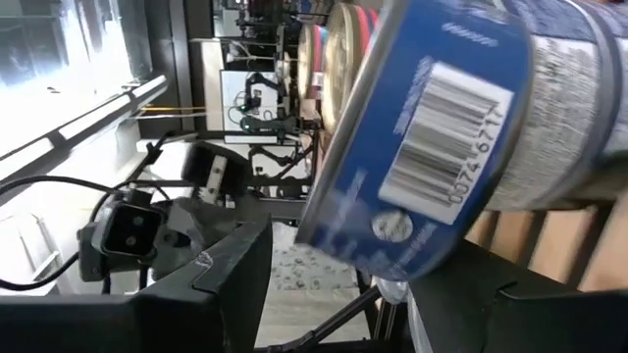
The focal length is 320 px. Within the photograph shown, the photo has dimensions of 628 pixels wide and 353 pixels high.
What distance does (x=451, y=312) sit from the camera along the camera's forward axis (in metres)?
0.07

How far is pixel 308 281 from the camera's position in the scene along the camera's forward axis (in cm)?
345.5

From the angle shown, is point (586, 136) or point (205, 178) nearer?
point (586, 136)

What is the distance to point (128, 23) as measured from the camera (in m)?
3.55

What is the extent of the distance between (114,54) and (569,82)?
4.09 m

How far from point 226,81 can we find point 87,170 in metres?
1.77

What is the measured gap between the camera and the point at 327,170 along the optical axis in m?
0.07

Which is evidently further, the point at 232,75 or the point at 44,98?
the point at 232,75

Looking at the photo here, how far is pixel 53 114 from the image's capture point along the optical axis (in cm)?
256.1

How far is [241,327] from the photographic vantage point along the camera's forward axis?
72mm

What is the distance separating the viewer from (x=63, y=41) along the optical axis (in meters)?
2.68

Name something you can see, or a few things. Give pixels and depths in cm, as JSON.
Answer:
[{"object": "blue-labelled tin", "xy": [461, 127], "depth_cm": 6.5}]

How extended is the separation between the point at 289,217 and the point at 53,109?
290.2 centimetres

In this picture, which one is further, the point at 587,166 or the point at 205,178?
the point at 205,178

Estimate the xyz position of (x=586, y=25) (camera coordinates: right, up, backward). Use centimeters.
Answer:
(8.2, 4.5, -9.4)

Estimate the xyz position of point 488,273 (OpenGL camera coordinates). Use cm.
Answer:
(3.6, -2.0, -6.5)

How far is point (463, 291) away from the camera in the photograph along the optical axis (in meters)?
0.07

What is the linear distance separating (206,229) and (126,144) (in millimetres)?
4163
